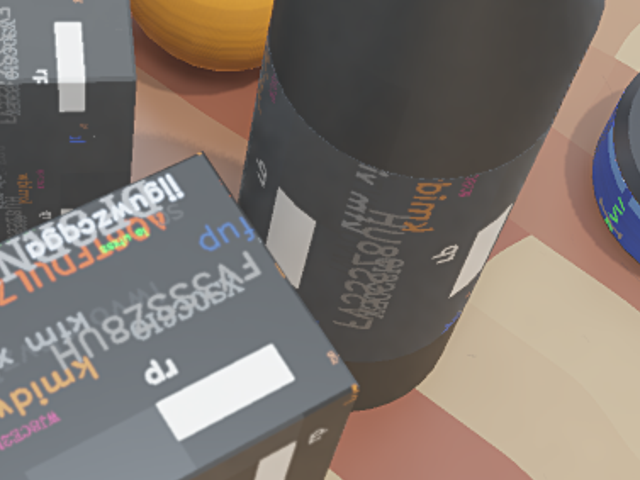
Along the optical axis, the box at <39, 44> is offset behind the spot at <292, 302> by 8 cm.
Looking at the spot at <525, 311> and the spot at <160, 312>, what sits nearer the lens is the spot at <160, 312>.
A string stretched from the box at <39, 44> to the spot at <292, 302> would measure 11 cm.
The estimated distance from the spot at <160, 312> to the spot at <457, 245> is 15 cm.
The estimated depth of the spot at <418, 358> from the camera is 51 cm.
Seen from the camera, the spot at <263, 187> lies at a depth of 45 cm.
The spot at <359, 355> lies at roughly 49 cm from the camera.
